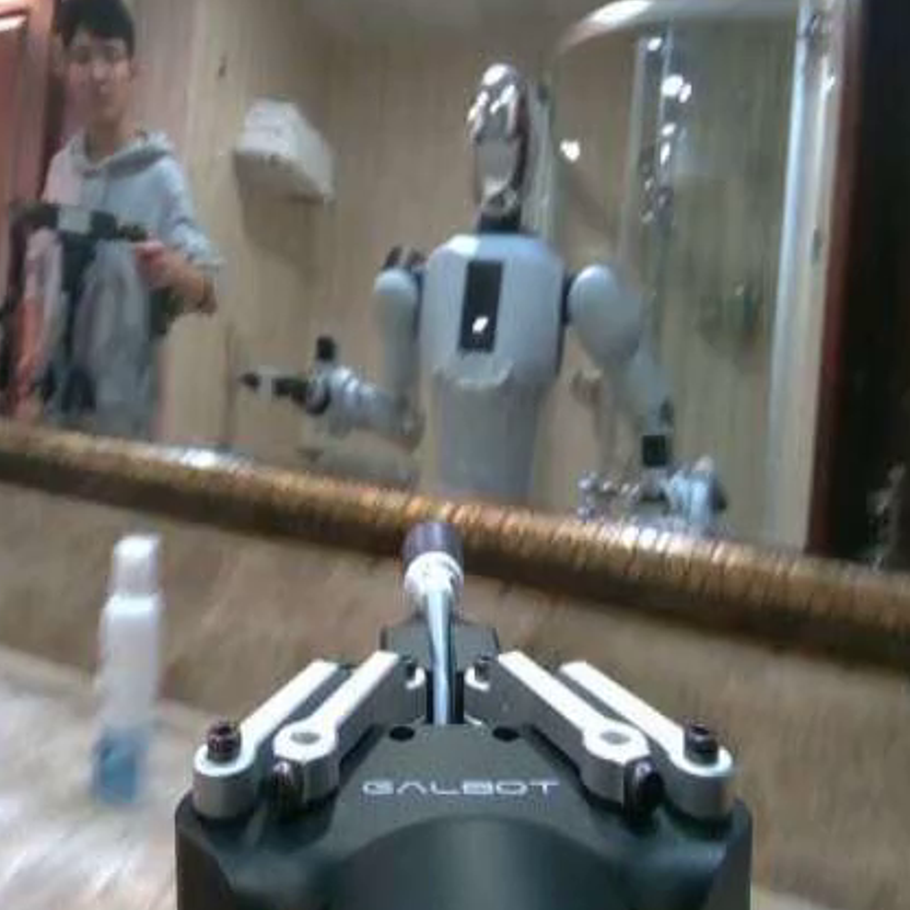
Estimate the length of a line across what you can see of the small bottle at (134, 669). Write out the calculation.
True span ≈ 3.7 cm
Edges: (100, 668), (156, 671)
Span in pixels = √((156 − 100)² + (671 − 668)²) = 56 px
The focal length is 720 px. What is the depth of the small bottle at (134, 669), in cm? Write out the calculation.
Distance from the camera = focal length × true span ÷ span in pixels = 720 × 3.7 ÷ 56 = 47.6 cm
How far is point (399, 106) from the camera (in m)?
3.164
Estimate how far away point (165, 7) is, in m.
2.420
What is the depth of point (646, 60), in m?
2.199
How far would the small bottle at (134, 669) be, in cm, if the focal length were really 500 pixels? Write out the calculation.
Distance from the camera = focal length × true span ÷ span in pixels = 500 × 3.7 ÷ 56 = 33.0 cm
